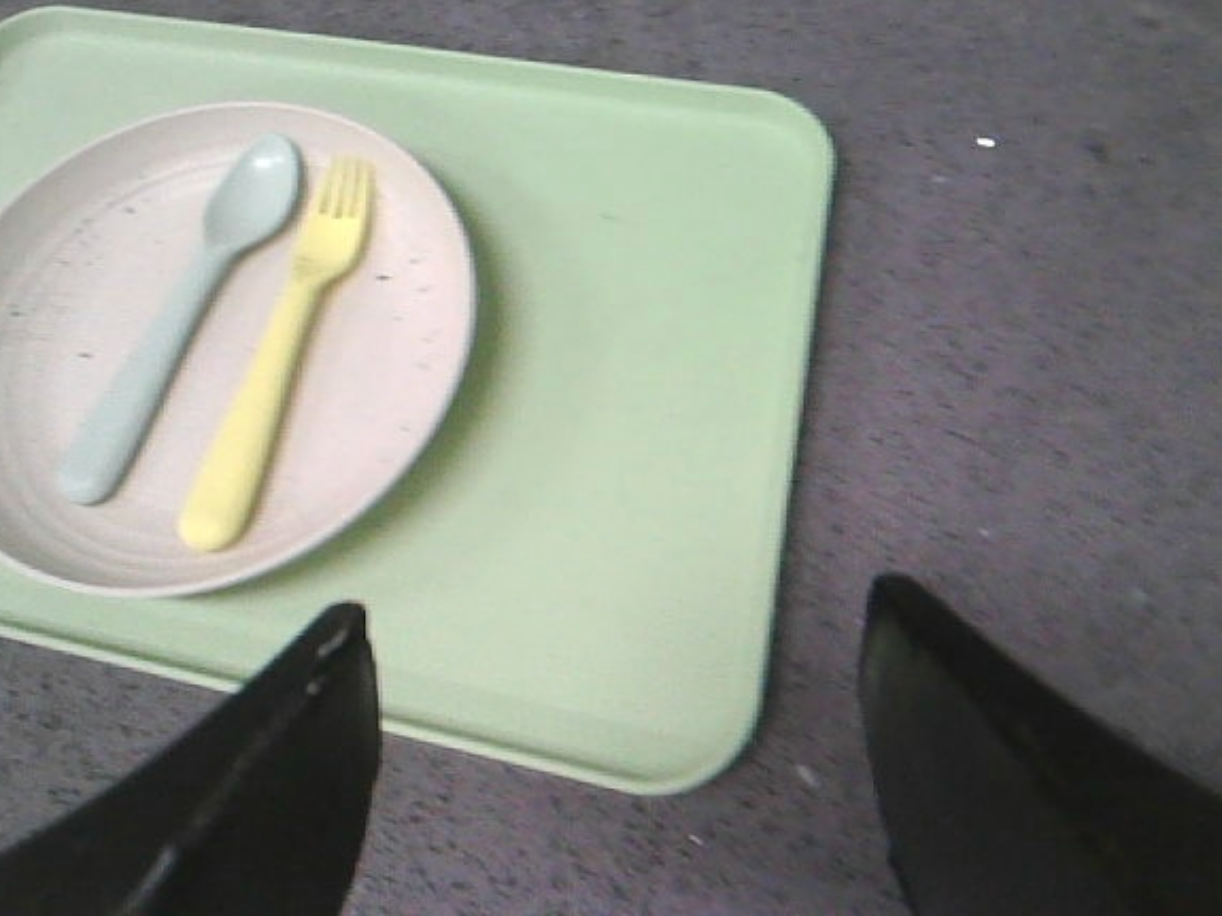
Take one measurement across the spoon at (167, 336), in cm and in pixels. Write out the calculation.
True span ≈ 15.7 cm
Edge pixels: (67, 495), (290, 143)
Span in pixels = √((290 − 67)² + (495 − 143)²) = 417 px
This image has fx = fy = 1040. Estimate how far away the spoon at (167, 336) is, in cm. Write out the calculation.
Depth = focal length × true span ÷ span in pixels = 1040 × 15.7 ÷ 417 = 39.2 cm
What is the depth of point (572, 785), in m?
0.32
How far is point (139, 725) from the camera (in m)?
0.33
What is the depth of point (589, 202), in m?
0.42
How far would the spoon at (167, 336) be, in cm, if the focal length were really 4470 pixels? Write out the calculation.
Depth = focal length × true span ÷ span in pixels = 4470 × 15.7 ÷ 417 = 168.3 cm
